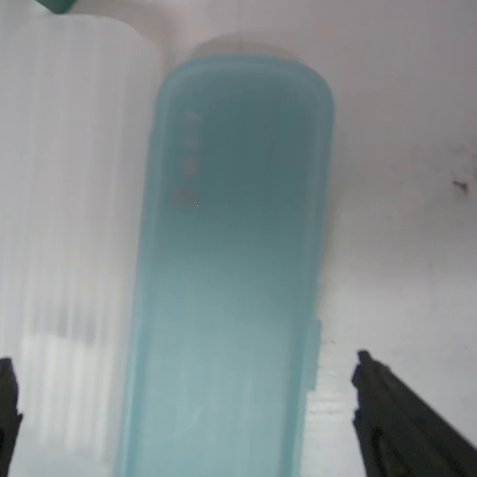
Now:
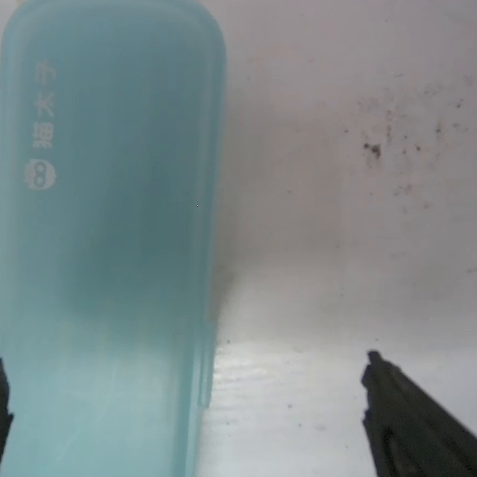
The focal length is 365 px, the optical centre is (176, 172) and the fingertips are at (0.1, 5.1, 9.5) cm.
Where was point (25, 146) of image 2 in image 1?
[171, 175]
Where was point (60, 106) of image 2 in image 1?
[200, 145]
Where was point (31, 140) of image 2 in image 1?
[176, 171]
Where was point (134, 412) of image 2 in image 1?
[252, 394]
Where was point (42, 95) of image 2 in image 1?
[188, 136]
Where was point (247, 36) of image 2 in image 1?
[352, 92]
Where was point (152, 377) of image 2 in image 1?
[266, 365]
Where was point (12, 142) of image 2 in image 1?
[160, 172]
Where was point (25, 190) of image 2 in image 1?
[169, 209]
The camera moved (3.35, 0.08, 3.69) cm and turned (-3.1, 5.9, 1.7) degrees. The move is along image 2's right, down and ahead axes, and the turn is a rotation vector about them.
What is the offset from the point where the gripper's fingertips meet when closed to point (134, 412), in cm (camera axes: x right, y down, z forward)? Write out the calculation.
Same point in image 1: (252, 394)
Lens distortion: small
Corrected for the turn = (252, 394) rotated by (3.1, -5.9, -1.7) degrees = (218, 363)
Disparity in x = 218 - 134 = 84 px
Pixels from centre = 218 - 176 = 42 px
Depth = (focal length * move right - pixels from centre * move ahead) / disparity = (365 * 3.35 - 42 * 3.69) / 84 = (1222.75 - 154.98) / 84 = 1067.77 / 84 = 12.7 cm
Right of the camera ~ -1.4 cm
Down from the camera ~ 7.8 cm
From the fingertips = (right, down, depth) - fingertips = (-1.4, 7.8, 12.7) - (0.1, 5.1, 9.5) = (-1.5, 2.7, 3.2) cm
Between the fingers? no
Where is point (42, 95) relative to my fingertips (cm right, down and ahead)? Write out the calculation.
Same point in image 1: (188, 136)
Lens distortion: small
Corrected for the turn = (188, 136) rotated by (3.1, -5.9, -1.7) degrees = (149, 116)
Disparity in x = 149 - 42 = 107 px
Pixels from centre = 149 - 176 = -27 px
Depth = (focal length * move right - pixels from centre * move ahead) / disparity = (365 * 3.35 - (-27) * 3.69) / 107 = (1222.75 - (-99.63)) / 107 = 1322.38 / 107 = 12.4 cm
Right of the camera ~ -4.5 cm
Down from the camera ~ -2.4 cm
From the fingertips = (right, down, depth) - fingertips = (-4.5, -2.4, 12.4) - (0.1, 5.1, 9.5) = (-4.6, -7.5, 2.9) cm
Between the fingers? no
